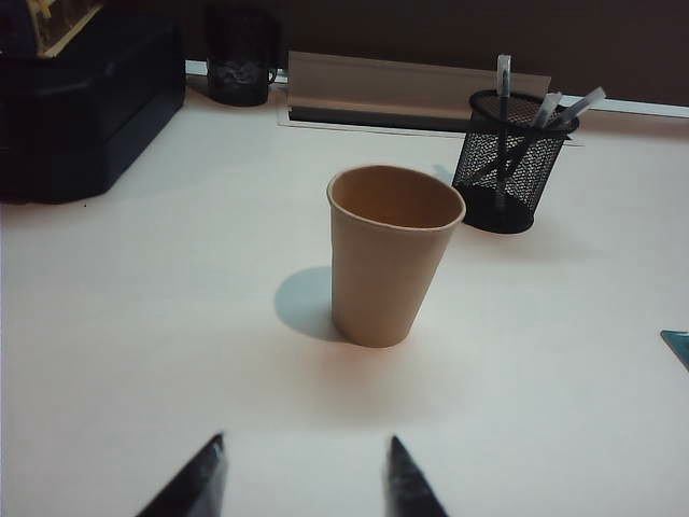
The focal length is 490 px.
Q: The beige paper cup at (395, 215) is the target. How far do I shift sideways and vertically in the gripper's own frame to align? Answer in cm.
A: 3.4 cm to the right / 4.7 cm down.
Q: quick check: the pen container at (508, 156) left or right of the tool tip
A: Right.
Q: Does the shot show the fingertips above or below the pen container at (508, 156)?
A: Below.
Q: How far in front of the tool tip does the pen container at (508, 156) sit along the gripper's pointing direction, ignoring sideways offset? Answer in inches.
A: About 12.8 in.
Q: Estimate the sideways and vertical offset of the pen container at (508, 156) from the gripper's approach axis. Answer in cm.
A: 13.2 cm to the right / 4.0 cm down.
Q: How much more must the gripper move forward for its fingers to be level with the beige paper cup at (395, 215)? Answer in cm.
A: About 22.2 cm.
